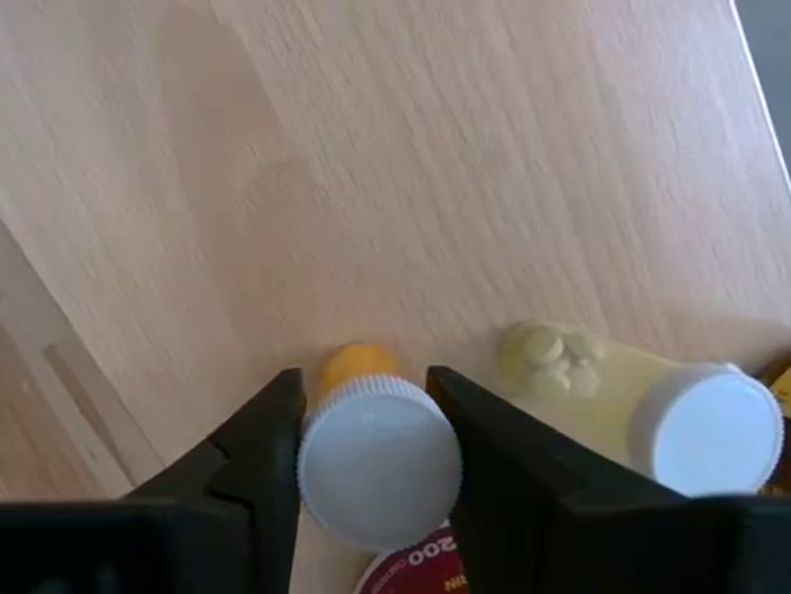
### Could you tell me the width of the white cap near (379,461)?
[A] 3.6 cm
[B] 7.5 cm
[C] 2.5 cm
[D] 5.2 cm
C

